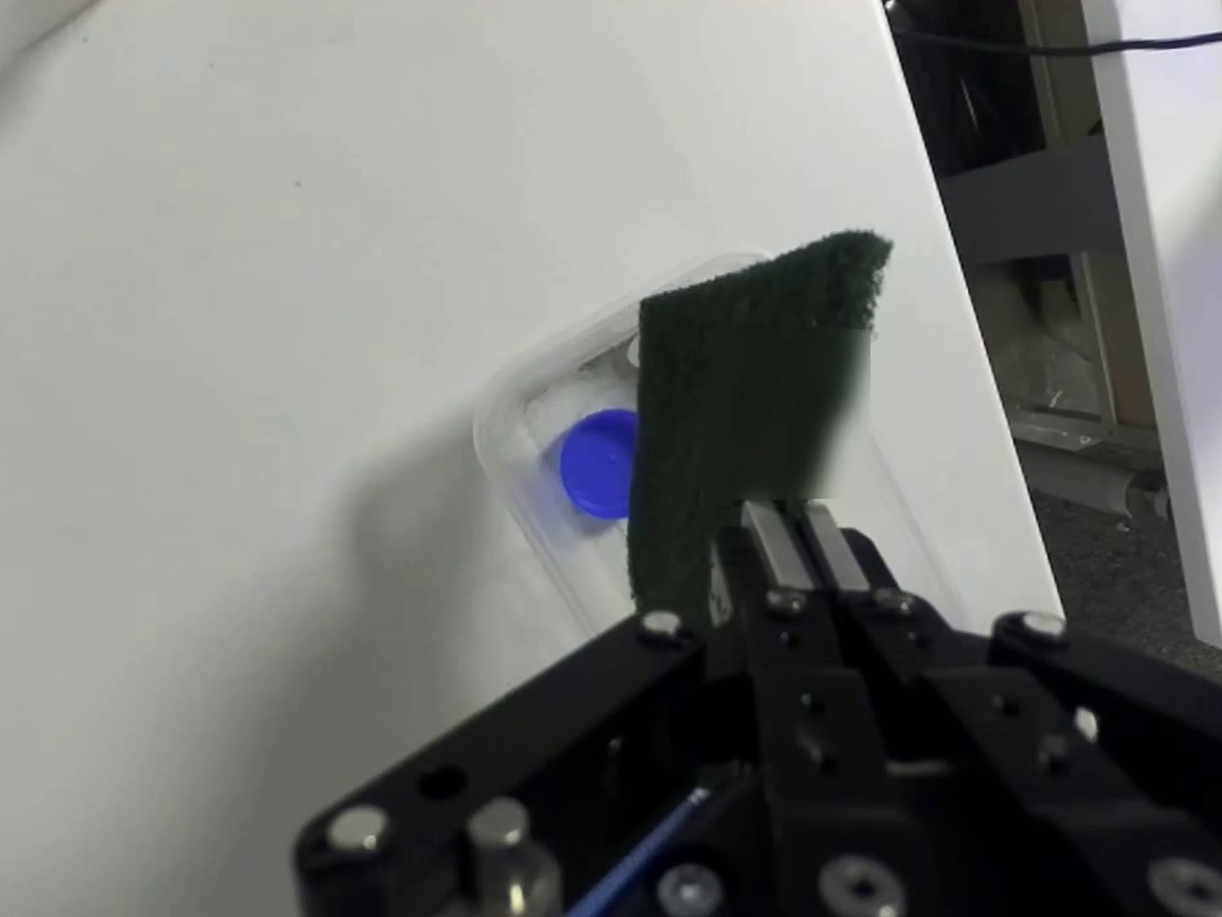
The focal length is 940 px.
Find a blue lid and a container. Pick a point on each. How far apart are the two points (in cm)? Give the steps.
Blue lid: pixel (596, 450), depth ≈ 32.6 cm
Container: pixel (573, 376), depth ≈ 32.9 cm
Difference across the image ≈ 2.7 cm
Depth difference = 32.9 - 32.6 = 0.3 cm
Total distance = sqrt(difference across the image^2 + depth difference^2) = sqrt(2.7^2 + 0.3^2) = 2.7 cm
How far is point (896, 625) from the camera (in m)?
0.125
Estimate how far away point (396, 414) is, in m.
0.322
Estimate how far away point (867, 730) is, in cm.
9.7
